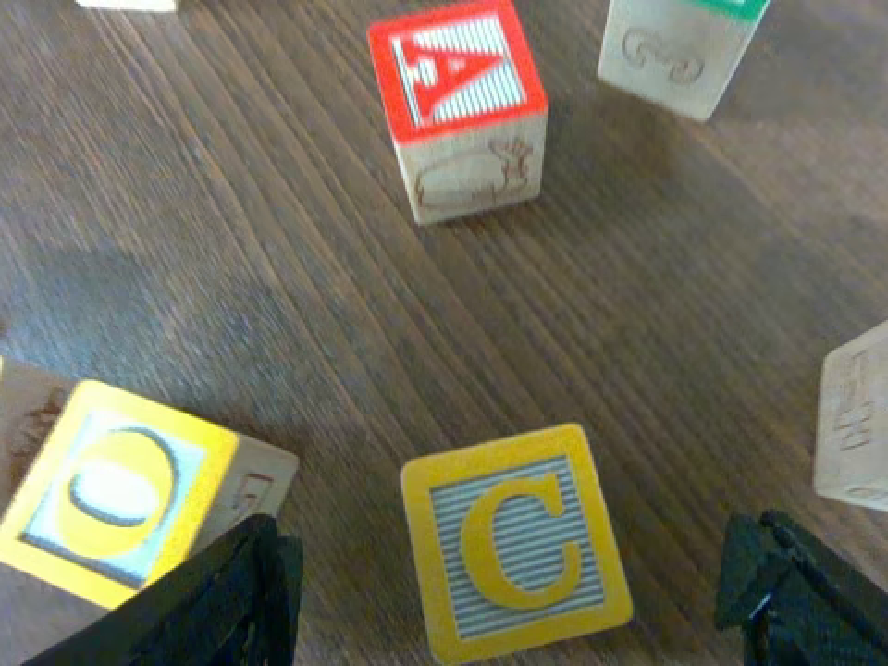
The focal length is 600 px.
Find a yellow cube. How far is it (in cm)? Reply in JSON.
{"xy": [524, 589], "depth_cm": 8.7}
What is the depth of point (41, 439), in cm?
11.0
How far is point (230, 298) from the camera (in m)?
0.137
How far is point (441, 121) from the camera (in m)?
0.113
